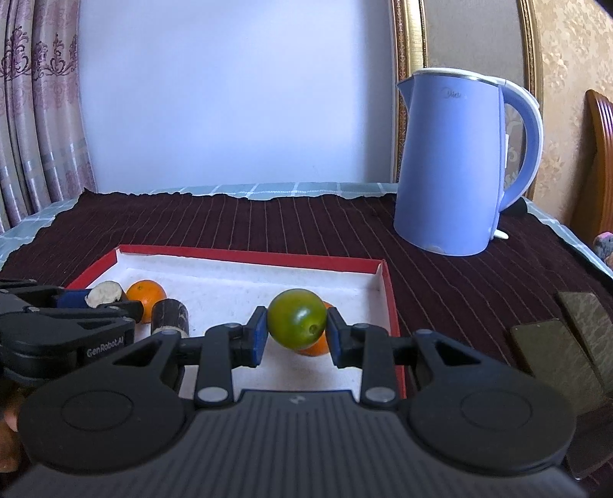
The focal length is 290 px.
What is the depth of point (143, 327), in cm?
23.5
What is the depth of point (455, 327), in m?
0.221
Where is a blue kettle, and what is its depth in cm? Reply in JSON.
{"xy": [452, 197], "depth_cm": 30.8}
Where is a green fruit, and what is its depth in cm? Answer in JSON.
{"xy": [297, 313], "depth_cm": 12.9}
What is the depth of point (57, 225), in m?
0.489
